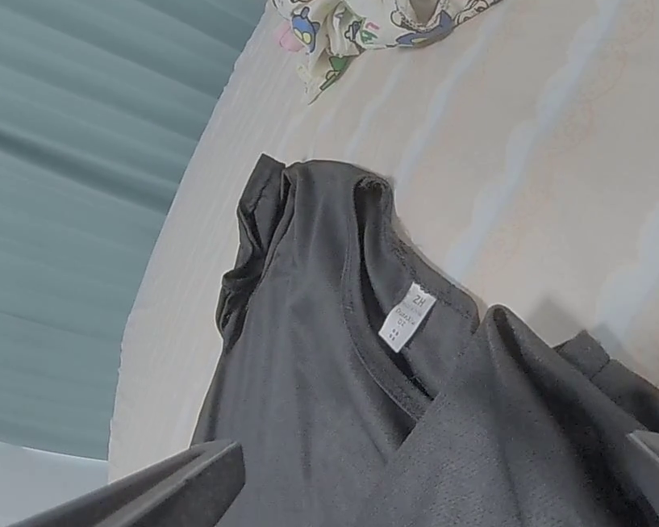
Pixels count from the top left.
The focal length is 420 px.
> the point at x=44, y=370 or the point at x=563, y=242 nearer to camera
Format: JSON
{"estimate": "point at x=563, y=242"}
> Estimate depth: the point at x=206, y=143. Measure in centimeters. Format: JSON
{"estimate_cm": 108}
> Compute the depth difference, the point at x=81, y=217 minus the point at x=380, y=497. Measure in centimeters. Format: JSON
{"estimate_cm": 145}
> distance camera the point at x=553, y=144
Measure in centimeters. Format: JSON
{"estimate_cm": 15}
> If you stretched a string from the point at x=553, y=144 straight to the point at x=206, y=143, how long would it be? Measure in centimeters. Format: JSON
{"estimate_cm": 105}
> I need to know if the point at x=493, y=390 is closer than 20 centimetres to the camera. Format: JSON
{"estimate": true}
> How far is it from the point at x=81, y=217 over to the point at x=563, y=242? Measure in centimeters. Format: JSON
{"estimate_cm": 183}
